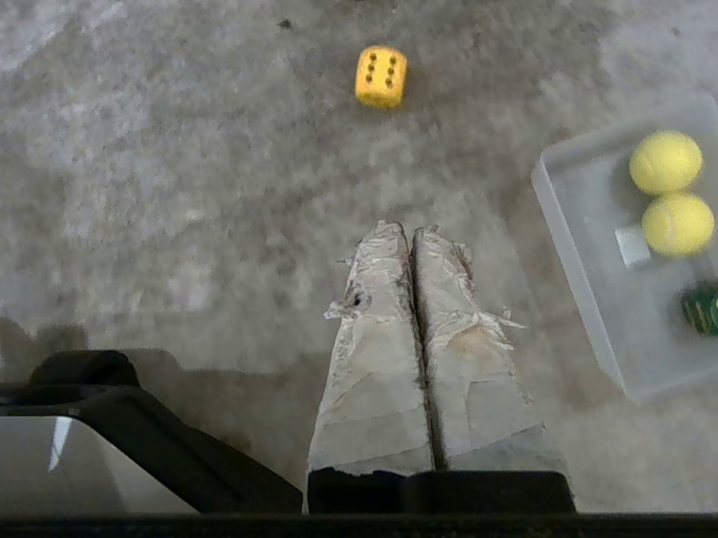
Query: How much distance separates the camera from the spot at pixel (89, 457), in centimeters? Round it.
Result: about 34 centimeters
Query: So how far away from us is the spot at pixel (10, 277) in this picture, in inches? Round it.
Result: about 24 inches
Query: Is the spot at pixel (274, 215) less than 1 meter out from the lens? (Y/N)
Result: Y
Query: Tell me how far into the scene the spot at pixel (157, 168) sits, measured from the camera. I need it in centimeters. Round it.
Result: about 58 centimeters
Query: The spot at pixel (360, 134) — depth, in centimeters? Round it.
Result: about 56 centimeters
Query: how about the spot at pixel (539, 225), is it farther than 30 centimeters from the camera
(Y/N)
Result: Y
